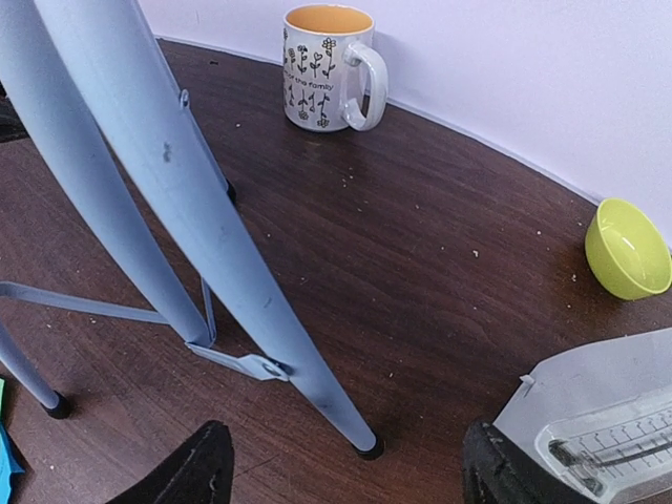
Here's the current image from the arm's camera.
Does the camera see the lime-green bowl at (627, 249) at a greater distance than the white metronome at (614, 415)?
Yes
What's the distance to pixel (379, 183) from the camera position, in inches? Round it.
Approx. 13 in
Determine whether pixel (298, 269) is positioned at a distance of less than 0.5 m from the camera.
Yes
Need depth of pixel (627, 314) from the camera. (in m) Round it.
Approx. 0.28 m
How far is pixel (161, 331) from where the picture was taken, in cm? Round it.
Approx. 24 cm
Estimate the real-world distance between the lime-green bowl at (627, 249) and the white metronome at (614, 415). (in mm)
Approx. 272 mm
